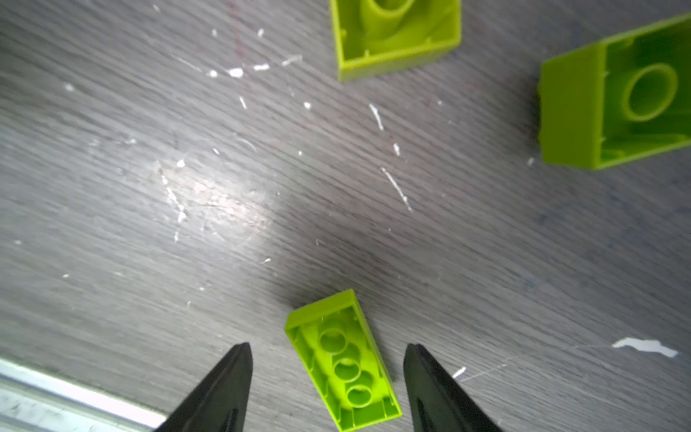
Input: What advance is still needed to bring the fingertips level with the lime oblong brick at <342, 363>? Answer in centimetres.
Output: 1.0 cm.
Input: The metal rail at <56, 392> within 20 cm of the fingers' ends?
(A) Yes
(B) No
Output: (A)
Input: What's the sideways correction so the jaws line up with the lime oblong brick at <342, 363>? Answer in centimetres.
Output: 0.4 cm to the right.
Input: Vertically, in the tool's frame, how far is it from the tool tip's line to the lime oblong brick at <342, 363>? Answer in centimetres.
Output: 1.8 cm down.
